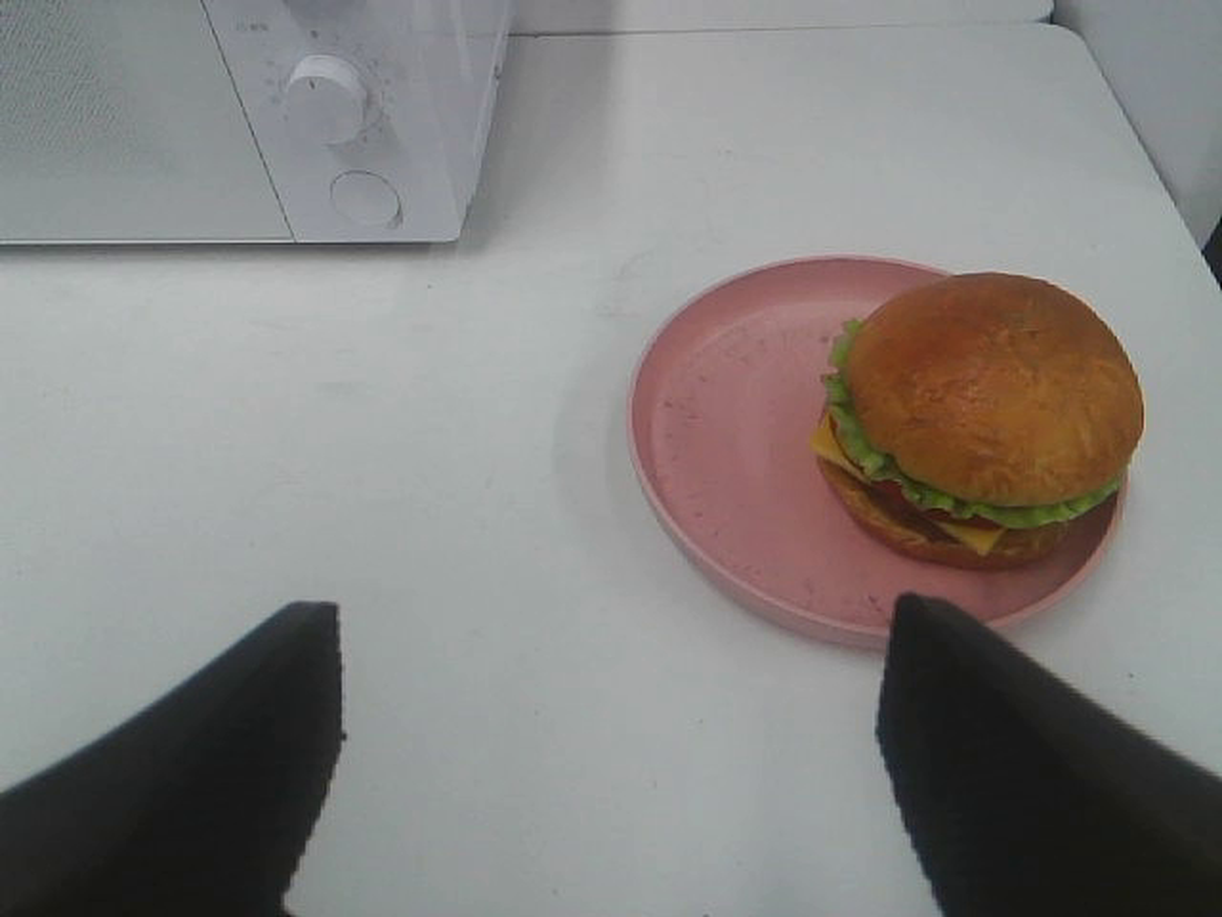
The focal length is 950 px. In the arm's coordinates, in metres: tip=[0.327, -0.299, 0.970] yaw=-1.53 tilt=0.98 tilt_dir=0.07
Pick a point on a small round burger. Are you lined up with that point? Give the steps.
Small round burger: at (984, 411)
Going straight down, the gripper lands: below the picture
Offset right in the picture ≈ 0.126 m
Offset up in the picture ≈ 0.148 m
Picture right, in the arm's axes = (cos(yaw), sin(yaw)) = (cos(-1.53), sin(-1.53)) = (0.041, -0.999)
Picture up, in the arm's axes = (-sin(yaw), cos(yaw)) = (0.999, 0.041)
Move = offset right * picture right + offset up * picture up = 0.126 * (0.041, -0.999) + 0.148 * (0.999, 0.041) = (0.153, -0.120) m
Target = tip + move = (0.327, -0.299) + (0.153, -0.120) = (0.480, -0.419) m
Length of the move = sqrt(0.153^2 + (-0.120)^2) = 0.194 m
Lined up (within 0.02 m)? 0.194 >= 0.02, so no
